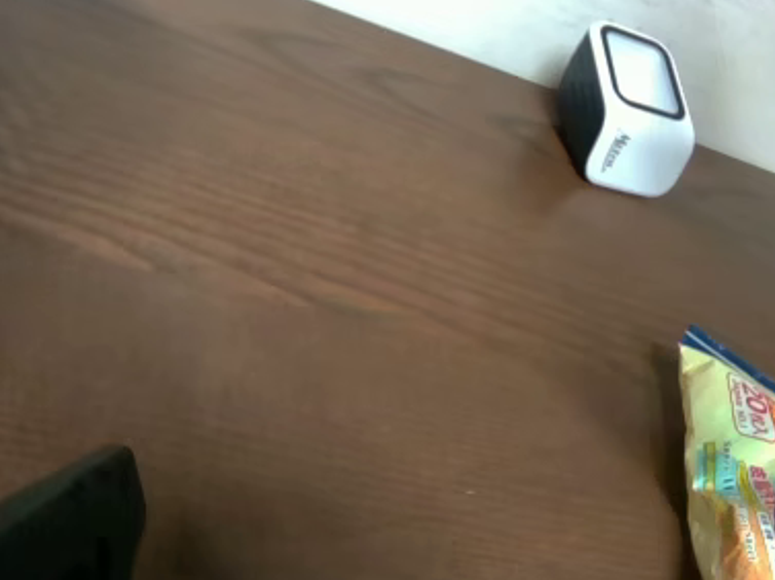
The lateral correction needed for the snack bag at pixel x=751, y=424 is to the right.
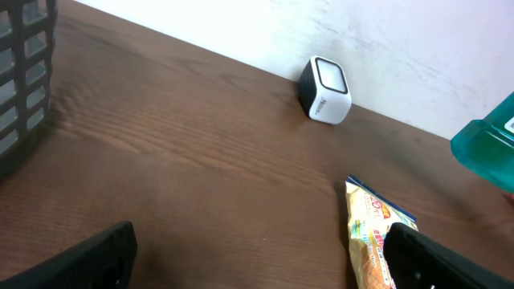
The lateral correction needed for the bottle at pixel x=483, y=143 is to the right.
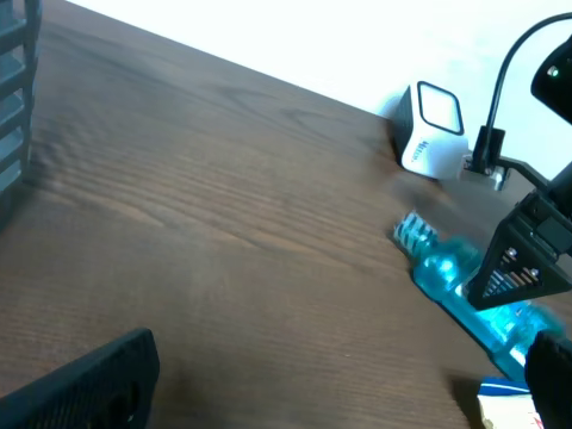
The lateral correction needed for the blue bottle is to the right.
